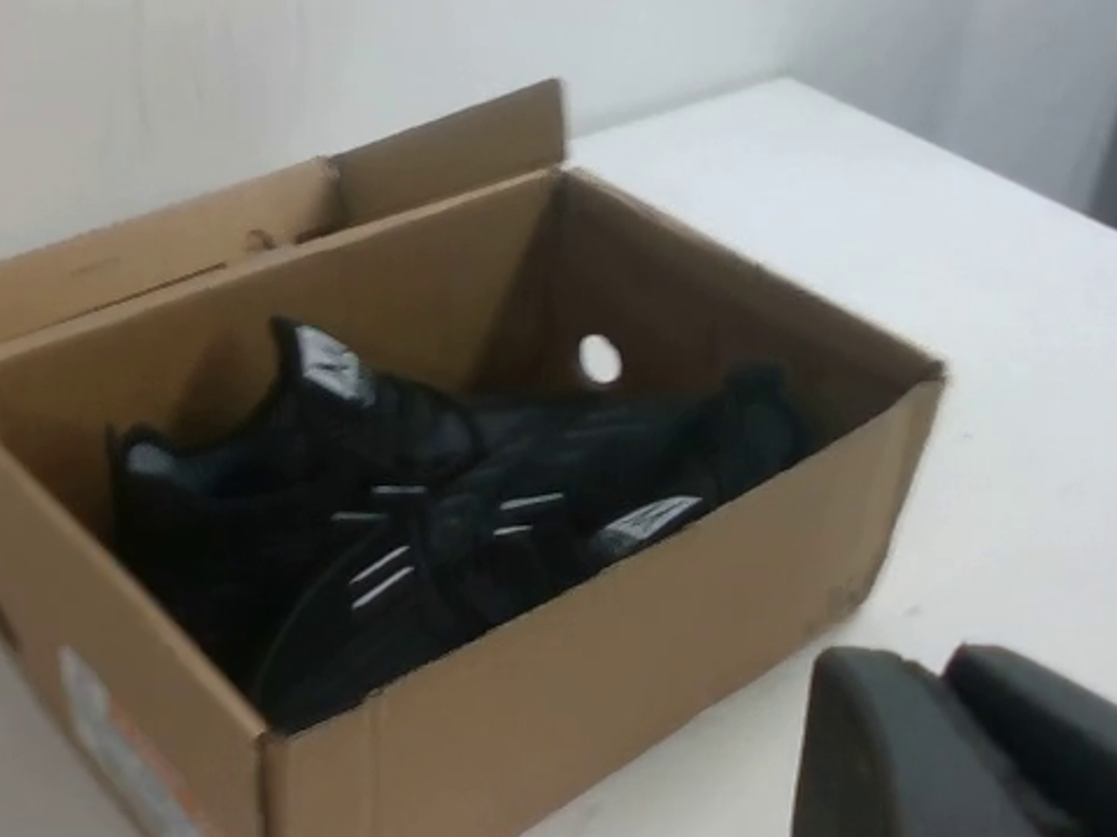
Report the point-to-point distance between the twin black sneaker at (x=378, y=519) and the shoe box at (x=445, y=245).

approximately 15.4 cm

Determine whether the shoe box at (x=445, y=245) is narrower than 19 cm. Return a boolean.

false

Please tell me whether the white printed label at (x=124, y=752) or the shoe box at (x=445, y=245) is farther from the camera.

the shoe box

